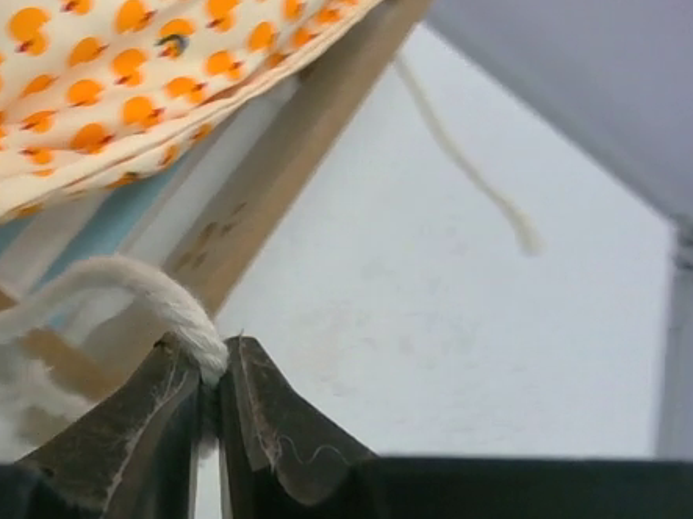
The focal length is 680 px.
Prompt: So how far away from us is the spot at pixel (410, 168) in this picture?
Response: It's roughly 559 millimetres from the lens.

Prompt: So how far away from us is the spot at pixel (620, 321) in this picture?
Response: It's roughly 677 millimetres from the lens.

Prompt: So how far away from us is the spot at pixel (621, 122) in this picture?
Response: It's roughly 713 millimetres from the lens.

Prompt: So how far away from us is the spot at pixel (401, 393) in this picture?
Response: It's roughly 502 millimetres from the lens.

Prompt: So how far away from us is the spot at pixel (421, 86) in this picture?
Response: It's roughly 585 millimetres from the lens.

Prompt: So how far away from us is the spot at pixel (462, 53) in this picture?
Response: It's roughly 636 millimetres from the lens.

